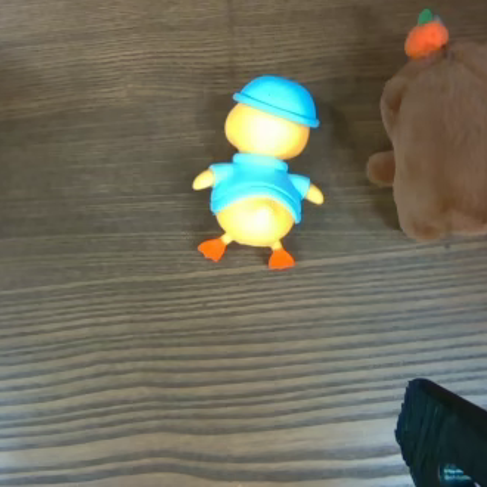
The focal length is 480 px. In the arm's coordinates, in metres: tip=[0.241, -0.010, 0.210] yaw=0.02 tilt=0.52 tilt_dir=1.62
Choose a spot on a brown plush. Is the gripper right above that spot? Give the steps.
Brown plush: pixel (480, 168)
Where the gripper would land: (181, 303)
Offset right in the image: about 0.153 m
Offset up in the image: about 0.076 m
Image right, in the arm's axes = (cos(yaw), sin(yaw)) = (cos(0.02), sin(0.02)) = (1.000, 0.020)
Image up, in the arm's axes = (-sin(yaw), cos(yaw)) = (-0.020, 1.000)
Move = offset right * image right + offset up * image up = 0.153 * (1.000, 0.020) + 0.076 * (-0.020, 1.000) = (0.151, 0.079) m
Goal = tip + move = (0.241, -0.010) + (0.151, 0.079) = (0.392, 0.069) m
Distance to move = sqrt(0.151^2 + 0.079^2) = 0.170 m
Lined up (within 0.02 m)? 0.170 >= 0.02, so no
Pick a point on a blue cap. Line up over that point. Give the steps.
Blue cap: pixel (273, 93)
Where the gripper would land: (181, 303)
Offset right in the image: about 0.053 m
Offset up in the image: about 0.125 m
Image right, in the arm's axes = (cos(yaw), sin(yaw)) = (cos(0.02), sin(0.02)) = (1.000, 0.020)
Image up, in the arm's axes = (-sin(yaw), cos(yaw)) = (-0.020, 1.000)
Move = offset right * image right + offset up * image up = 0.053 * (1.000, 0.020) + 0.125 * (-0.020, 1.000) = (0.050, 0.126) m
Goal = tip + move = (0.241, -0.010) + (0.050, 0.126) = (0.291, 0.116) m
Distance to move = sqrt(0.050^2 + 0.126^2) = 0.136 m
Lined up before the move (within 0.02 m)? 0.136 >= 0.02, so no
